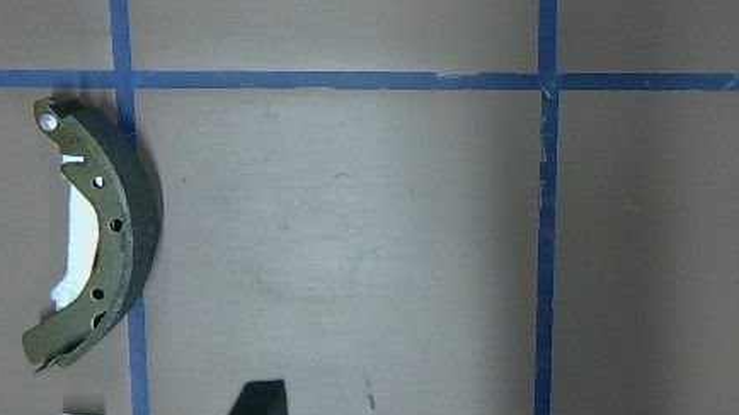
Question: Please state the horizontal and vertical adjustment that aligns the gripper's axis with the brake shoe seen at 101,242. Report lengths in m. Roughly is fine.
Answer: 0.22 m to the left, 0.05 m down

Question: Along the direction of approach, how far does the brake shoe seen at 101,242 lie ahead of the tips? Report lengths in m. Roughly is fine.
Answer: ~0.27 m

